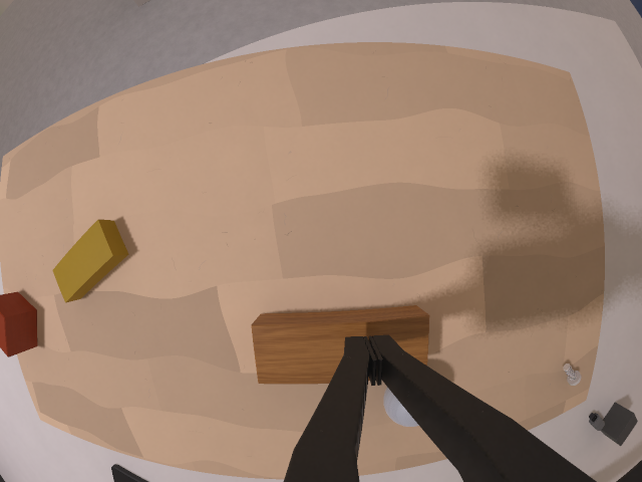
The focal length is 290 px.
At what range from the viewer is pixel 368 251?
0.19m

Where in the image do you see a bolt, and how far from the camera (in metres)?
[572, 376], 0.173 metres

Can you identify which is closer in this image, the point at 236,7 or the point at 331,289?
the point at 331,289

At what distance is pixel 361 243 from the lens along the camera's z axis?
0.19m

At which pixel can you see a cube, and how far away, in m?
(17,323), 0.162 m

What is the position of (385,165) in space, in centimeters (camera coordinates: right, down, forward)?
(4.4, -5.1, 18.5)

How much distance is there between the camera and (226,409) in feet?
0.62

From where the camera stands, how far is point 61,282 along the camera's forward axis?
0.17 m

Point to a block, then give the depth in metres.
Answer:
(322, 340), 0.159 metres

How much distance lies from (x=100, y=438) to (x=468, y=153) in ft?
1.48

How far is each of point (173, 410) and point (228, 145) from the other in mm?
220

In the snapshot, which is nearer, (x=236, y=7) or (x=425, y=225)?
(x=425, y=225)

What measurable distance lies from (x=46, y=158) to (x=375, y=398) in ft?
1.26

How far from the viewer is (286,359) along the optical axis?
0.523 feet

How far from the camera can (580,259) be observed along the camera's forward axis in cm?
18.3

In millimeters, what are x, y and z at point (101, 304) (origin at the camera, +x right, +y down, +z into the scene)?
(-188, 55, 190)

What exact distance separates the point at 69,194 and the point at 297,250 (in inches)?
8.79

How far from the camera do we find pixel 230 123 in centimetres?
18.7

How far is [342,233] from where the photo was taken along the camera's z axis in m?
0.19
